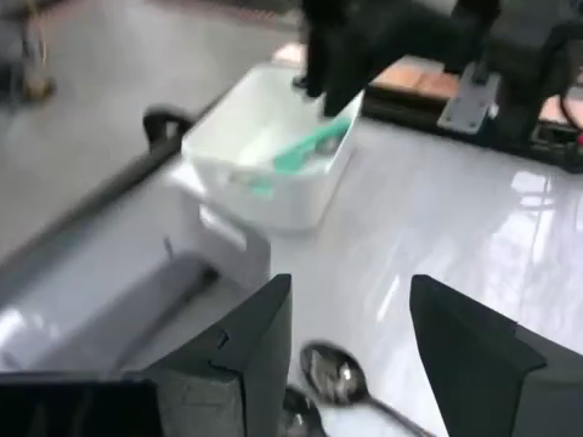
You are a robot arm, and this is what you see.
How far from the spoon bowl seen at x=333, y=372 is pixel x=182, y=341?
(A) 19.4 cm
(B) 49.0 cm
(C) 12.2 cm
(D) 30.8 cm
(C) 12.2 cm
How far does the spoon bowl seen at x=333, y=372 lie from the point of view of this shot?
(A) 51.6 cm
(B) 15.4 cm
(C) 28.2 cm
(C) 28.2 cm
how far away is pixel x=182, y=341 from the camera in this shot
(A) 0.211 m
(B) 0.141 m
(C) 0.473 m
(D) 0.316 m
(D) 0.316 m
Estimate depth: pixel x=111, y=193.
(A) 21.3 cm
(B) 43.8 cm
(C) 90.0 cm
(B) 43.8 cm
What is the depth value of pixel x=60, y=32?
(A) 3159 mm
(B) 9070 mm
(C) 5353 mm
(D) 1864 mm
(A) 3159 mm
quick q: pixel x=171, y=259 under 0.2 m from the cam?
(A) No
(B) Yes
(A) No
